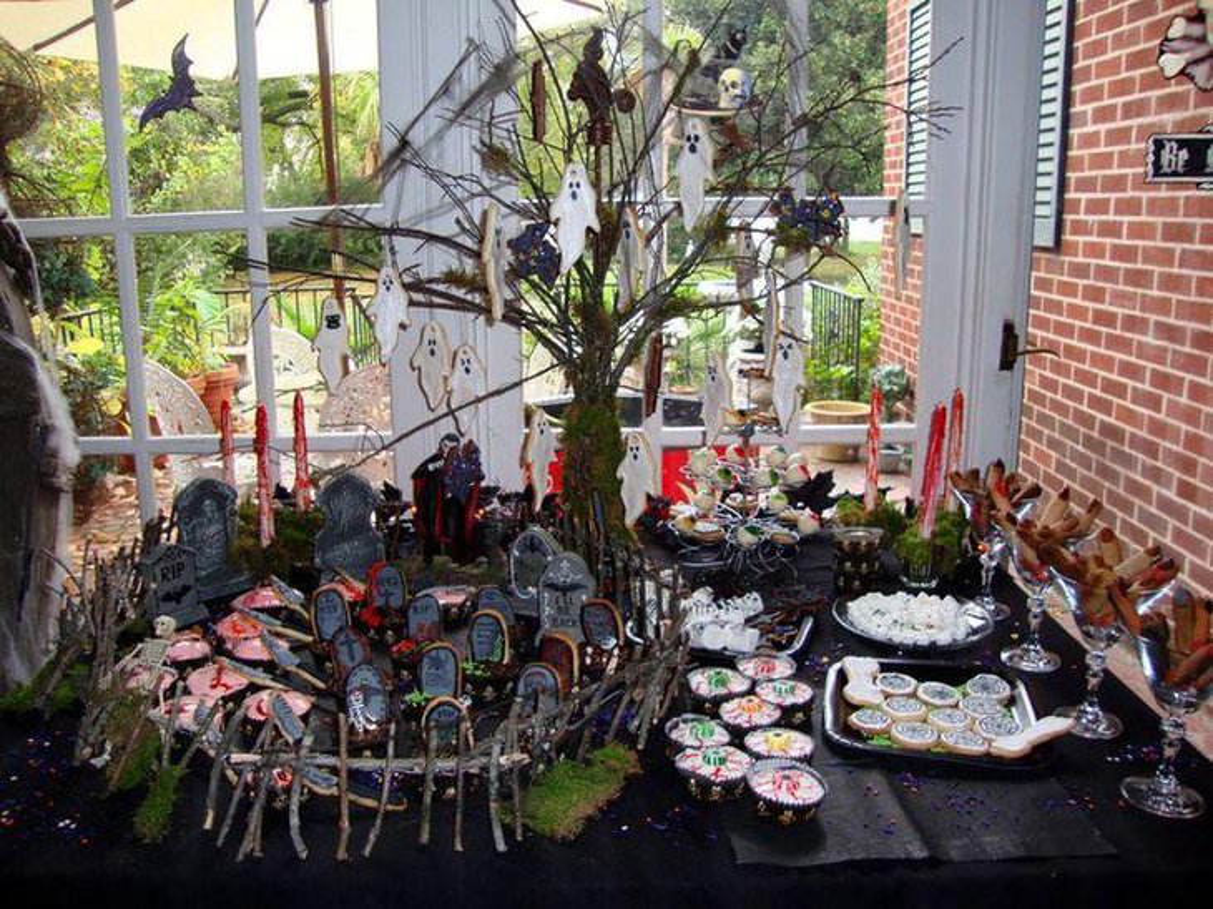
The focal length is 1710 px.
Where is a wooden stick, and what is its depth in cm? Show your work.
Pixel: (343, 788)
Endpoints: (343, 712), (343, 861)
Apparent size = 861 - 712 = 149 px
Actual size ≈ 16.4 cm
Distance = focal length * actual size / apparent size = 1710 * 16.4 / 149 = 188.2 cm
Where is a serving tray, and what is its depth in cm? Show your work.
Pixel: (931, 756)
Endpoints: (823, 707), (1052, 745)
Apparent size = sqrt((1052 - 823)^2 + (745 - 707)^2) = 232 px
Actual size ≈ 28.6 cm
Distance = focal length * actual size / apparent size = 1710 * 28.6 / 232 = 210.8 cm
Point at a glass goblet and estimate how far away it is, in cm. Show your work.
Pixel: (1095, 665)
Endpoints: (1077, 582), (1099, 738)
Apparent size = sqrt((1099 - 1077)^2 + (738 - 582)^2) = 158 px
Actual size ≈ 19.4 cm
Distance = focal length * actual size / apparent size = 1710 * 19.4 / 158 = 210.0 cm
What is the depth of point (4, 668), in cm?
251.4
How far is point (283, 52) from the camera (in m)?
2.852
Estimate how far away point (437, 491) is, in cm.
254.4
